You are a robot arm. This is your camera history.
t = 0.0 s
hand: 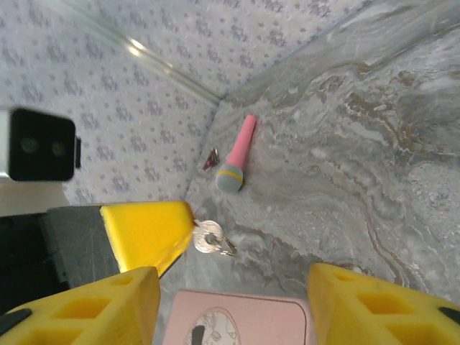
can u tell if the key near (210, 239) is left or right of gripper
Pretty sure it's left.
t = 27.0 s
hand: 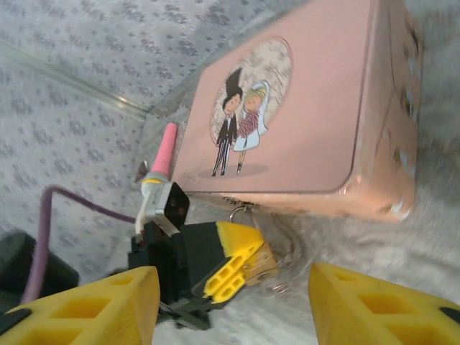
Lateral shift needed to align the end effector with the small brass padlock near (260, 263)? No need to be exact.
Roughly 2 centimetres to the right for the small brass padlock near (260, 263).
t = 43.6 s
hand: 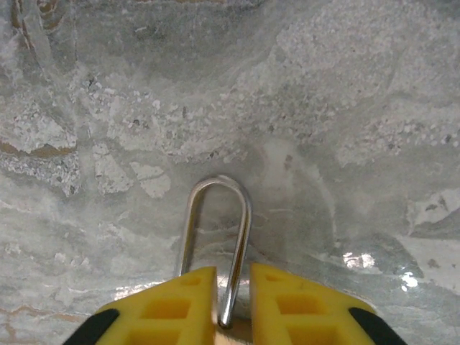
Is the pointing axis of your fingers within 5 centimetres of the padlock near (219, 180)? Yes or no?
Yes
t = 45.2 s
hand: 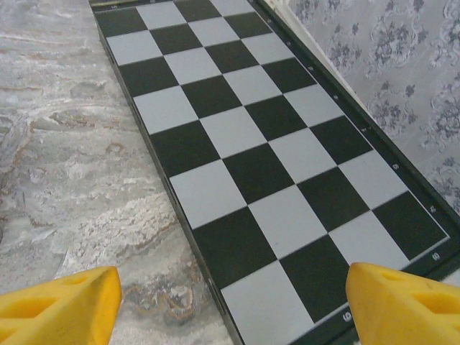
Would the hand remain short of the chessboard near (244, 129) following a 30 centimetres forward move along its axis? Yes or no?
No
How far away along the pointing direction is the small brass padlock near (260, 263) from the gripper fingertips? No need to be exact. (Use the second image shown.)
Estimated 10 centimetres.
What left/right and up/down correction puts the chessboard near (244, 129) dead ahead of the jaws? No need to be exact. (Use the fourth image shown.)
It needs 1 centimetre to the right and 1 centimetre up.
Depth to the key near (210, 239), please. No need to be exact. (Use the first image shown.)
It's roughly 14 centimetres from the lens.
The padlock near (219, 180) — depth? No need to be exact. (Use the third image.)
10 centimetres or so.
